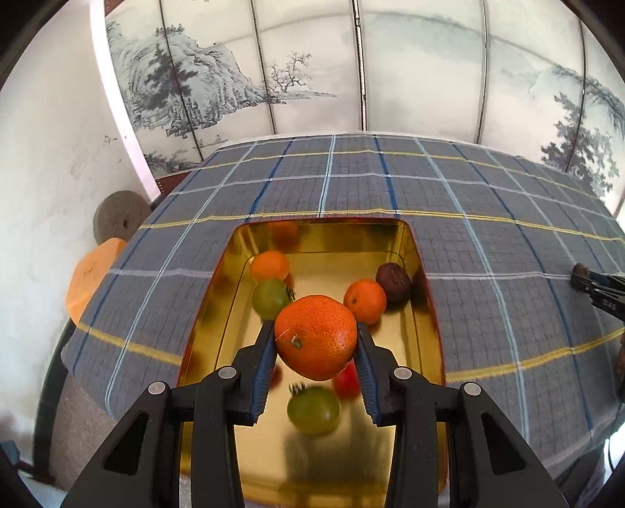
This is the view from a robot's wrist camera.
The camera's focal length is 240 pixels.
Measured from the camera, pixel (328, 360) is 91mm away.
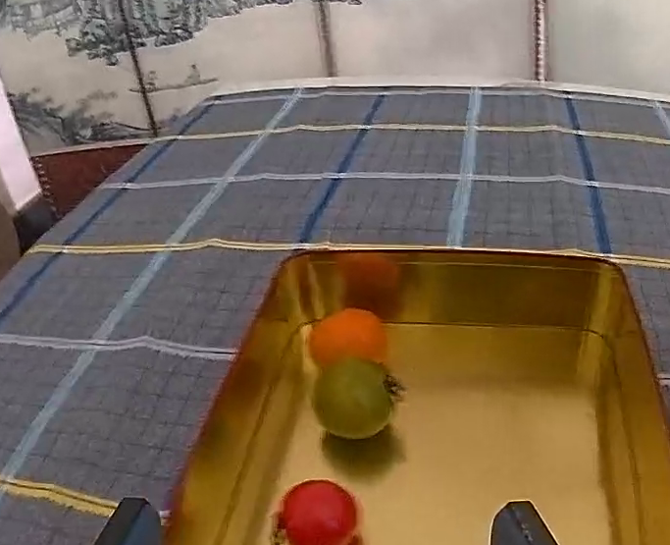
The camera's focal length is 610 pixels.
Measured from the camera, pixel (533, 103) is 603mm away.
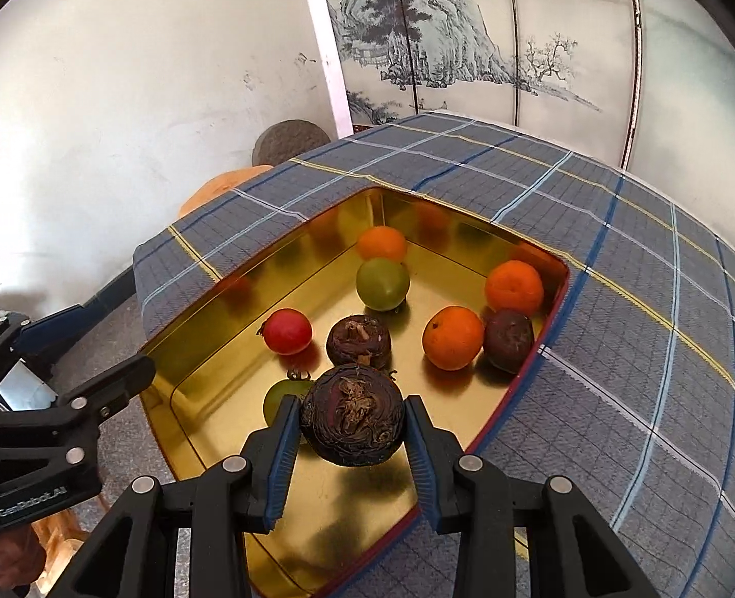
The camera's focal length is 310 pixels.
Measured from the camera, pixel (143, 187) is 1145mm away.
